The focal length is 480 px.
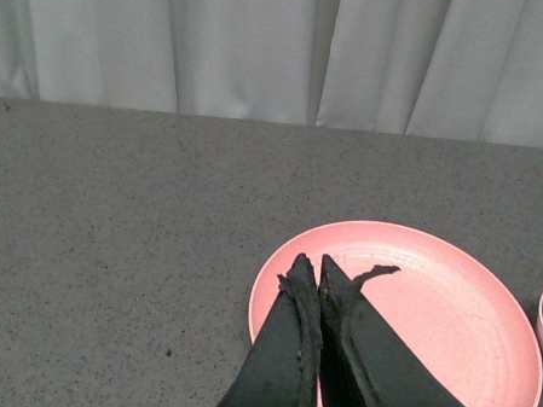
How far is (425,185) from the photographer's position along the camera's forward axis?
1.956 ft

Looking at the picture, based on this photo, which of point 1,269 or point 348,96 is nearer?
point 1,269

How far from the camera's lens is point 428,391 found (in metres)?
0.066

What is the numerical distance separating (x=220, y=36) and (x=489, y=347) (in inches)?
18.45

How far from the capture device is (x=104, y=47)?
64.0 cm

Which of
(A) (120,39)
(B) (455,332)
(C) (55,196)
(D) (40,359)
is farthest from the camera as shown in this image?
(A) (120,39)

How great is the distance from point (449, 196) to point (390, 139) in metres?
0.136

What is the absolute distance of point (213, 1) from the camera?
0.592m

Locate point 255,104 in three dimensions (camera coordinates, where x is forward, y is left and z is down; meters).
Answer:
(0.677, 0.022, -0.140)

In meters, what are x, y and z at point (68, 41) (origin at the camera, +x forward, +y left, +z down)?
(0.639, 0.276, -0.220)

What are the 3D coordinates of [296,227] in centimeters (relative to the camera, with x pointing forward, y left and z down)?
(51.6, -2.7, 2.5)

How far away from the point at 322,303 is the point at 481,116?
2.109 feet

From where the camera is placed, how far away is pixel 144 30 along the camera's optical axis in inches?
24.38

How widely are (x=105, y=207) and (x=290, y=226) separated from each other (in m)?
0.202

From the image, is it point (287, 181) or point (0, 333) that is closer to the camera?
point (0, 333)

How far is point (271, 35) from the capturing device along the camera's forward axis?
609 millimetres

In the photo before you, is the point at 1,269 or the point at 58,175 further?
the point at 58,175

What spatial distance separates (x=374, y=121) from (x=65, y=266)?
44.6cm

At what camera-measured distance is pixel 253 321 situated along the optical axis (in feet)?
1.259

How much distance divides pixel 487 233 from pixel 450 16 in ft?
0.844

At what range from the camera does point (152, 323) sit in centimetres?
40.7

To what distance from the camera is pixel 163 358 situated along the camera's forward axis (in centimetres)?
38.2

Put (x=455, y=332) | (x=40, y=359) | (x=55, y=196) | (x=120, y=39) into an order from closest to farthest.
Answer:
1. (x=40, y=359)
2. (x=455, y=332)
3. (x=55, y=196)
4. (x=120, y=39)
